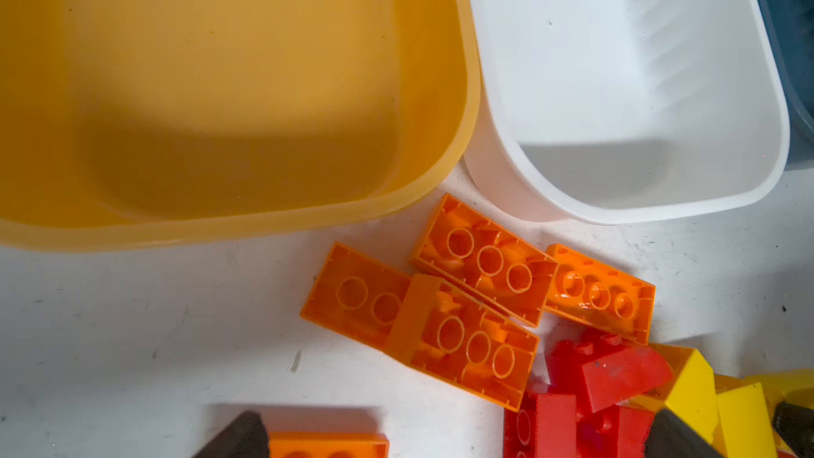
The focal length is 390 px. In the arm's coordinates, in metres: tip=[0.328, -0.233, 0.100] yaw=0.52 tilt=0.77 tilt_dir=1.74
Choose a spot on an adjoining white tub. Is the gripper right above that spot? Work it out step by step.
Adjoining white tub: at (633, 124)
Where the gripper would land: (386, 373)
Error right in the image: about 0.147 m
Error up in the image: about 0.130 m
Image right, in the arm's axes = (cos(yaw), sin(yaw)) = (cos(0.52), sin(0.52)) = (0.868, 0.497)
Image up, in the arm's axes = (-sin(yaw), cos(yaw)) = (-0.497, 0.868)
Move = error right * image right + error up * image up = 0.147 * (0.868, 0.497) + 0.130 * (-0.497, 0.868) = (0.063, 0.186) m
New position = tip + move = (0.328, -0.233) + (0.063, 0.186) = (0.391, -0.047) m
Length of the move = sqrt(0.063^2 + 0.186^2) = 0.196 m
Lined up (within 0.02 m)? 0.196 >= 0.02, so no
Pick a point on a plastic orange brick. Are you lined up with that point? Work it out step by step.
Plastic orange brick: at (469, 251)
Where the gripper would land: (386, 373)
Error right in the image: about 0.032 m
Error up in the image: about 0.051 m
Image right, in the arm's axes = (cos(yaw), sin(yaw)) = (cos(0.52), sin(0.52)) = (0.868, 0.497)
Image up, in the arm's axes = (-sin(yaw), cos(yaw)) = (-0.497, 0.868)
Move = error right * image right + error up * image up = 0.032 * (0.868, 0.497) + 0.051 * (-0.497, 0.868) = (0.002, 0.060) m
New position = tip + move = (0.328, -0.233) + (0.002, 0.060) = (0.330, -0.173) m
Length of the move = sqrt(0.002^2 + 0.060^2) = 0.060 m
Lined up (within 0.02 m)? 0.060 >= 0.02, so no
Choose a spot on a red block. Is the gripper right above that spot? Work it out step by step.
Red block: at (602, 368)
Where the gripper would land: (386, 373)
Error right in the image: about 0.091 m
Error up in the image: about 0.002 m
Image right, in the arm's axes = (cos(yaw), sin(yaw)) = (cos(0.52), sin(0.52)) = (0.868, 0.497)
Image up, in the arm's axes = (-sin(yaw), cos(yaw)) = (-0.497, 0.868)
Move = error right * image right + error up * image up = 0.091 * (0.868, 0.497) + 0.002 * (-0.497, 0.868) = (0.078, 0.047) m
New position = tip + move = (0.328, -0.233) + (0.078, 0.047) = (0.406, -0.186) m
Length of the move = sqrt(0.078^2 + 0.047^2) = 0.091 m
Lined up (within 0.02 m)? 0.091 >= 0.02, so no
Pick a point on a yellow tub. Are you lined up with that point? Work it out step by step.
Yellow tub: at (185, 41)
Where the gripper would land: (386, 373)
Error right in the image: about -0.096 m
Error up in the image: about 0.134 m
Image right, in the arm's axes = (cos(yaw), sin(yaw)) = (cos(0.52), sin(0.52)) = (0.868, 0.497)
Image up, in the arm's axes = (-sin(yaw), cos(yaw)) = (-0.497, 0.868)
Move = error right * image right + error up * image up = -0.096 * (0.868, 0.497) + 0.134 * (-0.497, 0.868) = (-0.150, 0.069) m
New position = tip + move = (0.328, -0.233) + (-0.150, 0.069) = (0.178, -0.164) m
Length of the move = sqrt((-0.150)^2 + 0.069^2) = 0.165 m
Lined up (within 0.02 m)? 0.165 >= 0.02, so no
